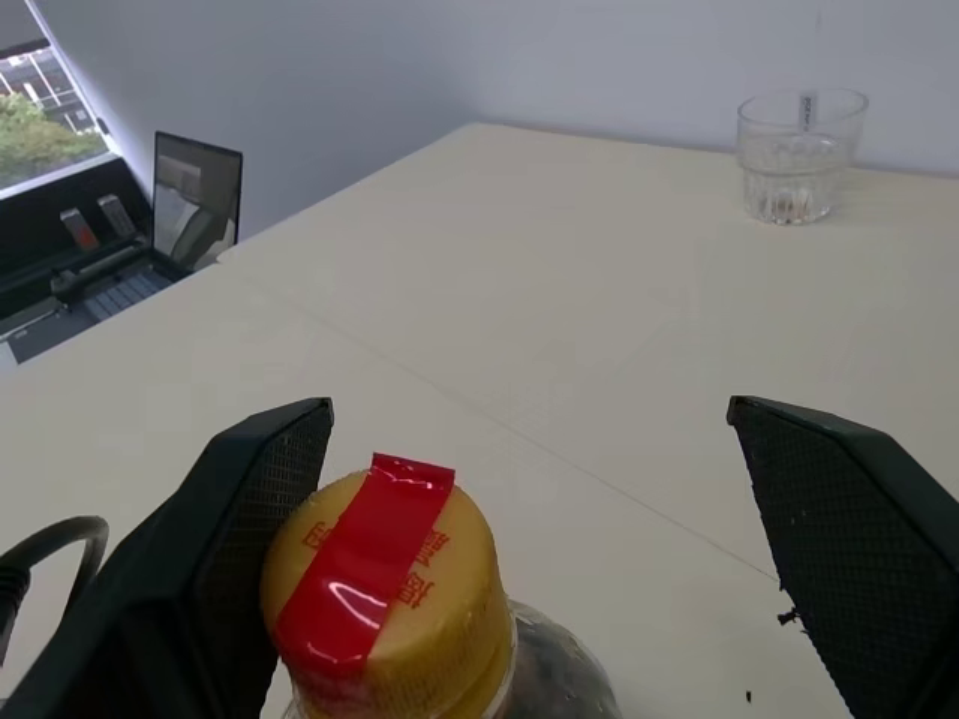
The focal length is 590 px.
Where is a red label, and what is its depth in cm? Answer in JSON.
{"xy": [331, 620], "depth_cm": 6.2}
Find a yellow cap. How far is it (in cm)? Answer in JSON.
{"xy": [441, 655], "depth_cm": 6.3}
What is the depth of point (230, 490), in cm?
6.7
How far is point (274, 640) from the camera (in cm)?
6.3
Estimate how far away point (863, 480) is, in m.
0.069
